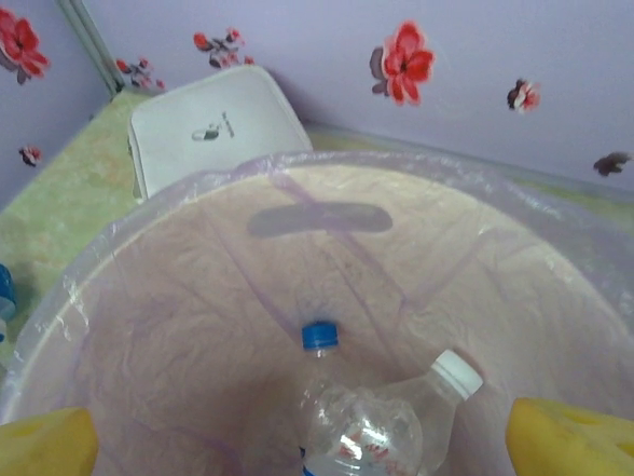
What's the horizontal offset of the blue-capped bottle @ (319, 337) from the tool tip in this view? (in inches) Right: 0.8in.
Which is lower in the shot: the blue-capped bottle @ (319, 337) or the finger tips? The finger tips.
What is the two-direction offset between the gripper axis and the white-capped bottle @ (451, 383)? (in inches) Right: 4.2in, down: 4.9in.
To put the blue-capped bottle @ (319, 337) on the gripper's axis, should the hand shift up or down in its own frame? Down.
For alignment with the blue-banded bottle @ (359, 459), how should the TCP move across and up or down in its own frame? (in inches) Right: 1.4in, down: 4.9in.
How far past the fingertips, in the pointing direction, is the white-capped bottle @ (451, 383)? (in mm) 154mm.
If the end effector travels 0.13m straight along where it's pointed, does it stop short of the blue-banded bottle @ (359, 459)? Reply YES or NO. NO.
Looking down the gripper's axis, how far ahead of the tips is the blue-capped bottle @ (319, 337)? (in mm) 225mm.
